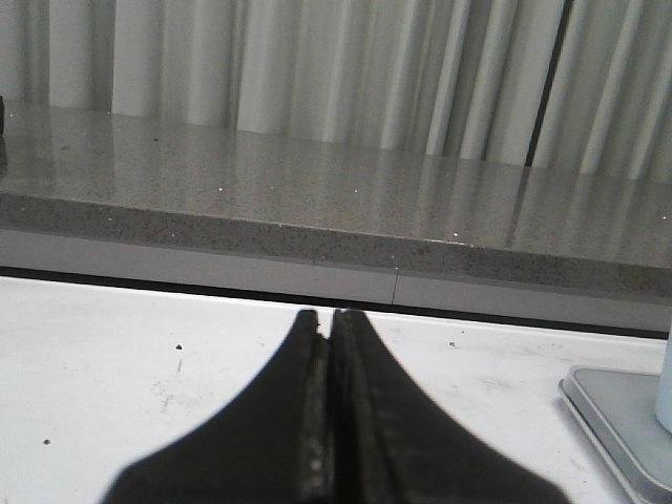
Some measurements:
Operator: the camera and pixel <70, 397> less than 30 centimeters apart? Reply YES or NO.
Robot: NO
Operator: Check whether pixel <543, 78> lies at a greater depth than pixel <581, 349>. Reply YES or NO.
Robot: YES
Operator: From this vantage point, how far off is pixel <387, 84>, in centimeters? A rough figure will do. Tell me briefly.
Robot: Pixel <387, 84> has a depth from the camera of 115 centimeters.
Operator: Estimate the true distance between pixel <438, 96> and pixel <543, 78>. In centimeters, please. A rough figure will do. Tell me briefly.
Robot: Going straight from pixel <438, 96> to pixel <543, 78> covers 24 centimeters.
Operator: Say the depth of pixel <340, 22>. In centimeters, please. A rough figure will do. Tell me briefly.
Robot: From where the picture was taken, pixel <340, 22> is about 108 centimeters away.
